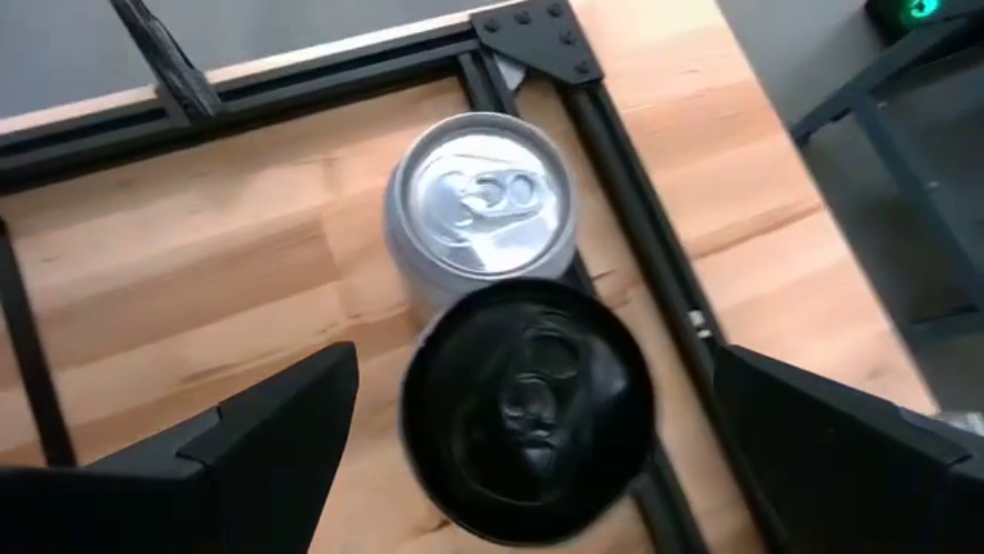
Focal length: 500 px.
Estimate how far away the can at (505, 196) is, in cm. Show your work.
Actual size ≈ 5.9 cm
Edges: (385, 234), (570, 176)
Apparent size = √((570 - 385)² + (234 - 176)²) = 194 px
Distance = focal length · actual size / apparent size = 500 · 5.9 / 194 = 15.2 cm
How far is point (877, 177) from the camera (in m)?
1.169
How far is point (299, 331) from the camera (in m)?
0.250
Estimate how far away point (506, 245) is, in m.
0.145
